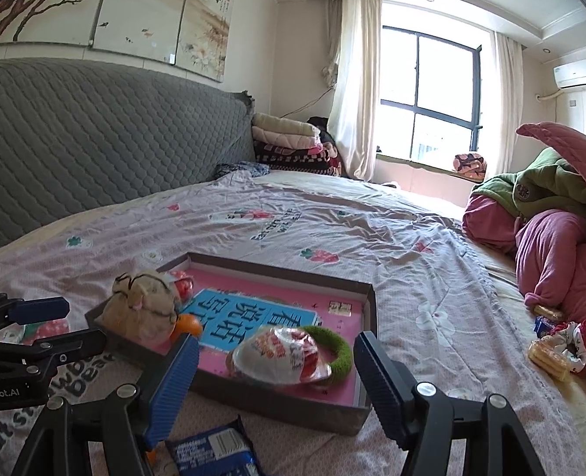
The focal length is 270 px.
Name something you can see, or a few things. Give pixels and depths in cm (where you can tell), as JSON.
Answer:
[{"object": "blue snack packet", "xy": [215, 462], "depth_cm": 12.1}, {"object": "wrapped egg toy", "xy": [281, 353], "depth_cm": 17.1}, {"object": "green ring", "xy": [335, 349]}]

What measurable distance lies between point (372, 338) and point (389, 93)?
147.24 inches

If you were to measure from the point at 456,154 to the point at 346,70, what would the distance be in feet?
4.728

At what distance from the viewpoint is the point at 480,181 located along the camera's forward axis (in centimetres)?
242.2

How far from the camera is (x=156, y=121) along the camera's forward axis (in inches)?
38.25

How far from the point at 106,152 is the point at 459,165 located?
3020 millimetres

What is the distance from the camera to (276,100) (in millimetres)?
2715

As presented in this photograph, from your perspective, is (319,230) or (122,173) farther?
(122,173)

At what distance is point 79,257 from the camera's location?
1.291ft

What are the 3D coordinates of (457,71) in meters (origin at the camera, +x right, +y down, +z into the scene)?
(2.245, -2.332, 2.603)

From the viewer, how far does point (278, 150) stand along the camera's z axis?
1.973 meters

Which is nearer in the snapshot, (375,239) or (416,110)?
(375,239)

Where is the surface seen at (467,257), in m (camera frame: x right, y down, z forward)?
(0.443, 0.037, 0.575)

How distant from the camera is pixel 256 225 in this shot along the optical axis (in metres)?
0.640

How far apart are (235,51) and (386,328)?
2.342 meters

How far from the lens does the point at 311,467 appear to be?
0.461 ft

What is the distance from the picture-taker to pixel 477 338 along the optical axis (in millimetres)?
297

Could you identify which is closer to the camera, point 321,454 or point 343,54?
point 321,454
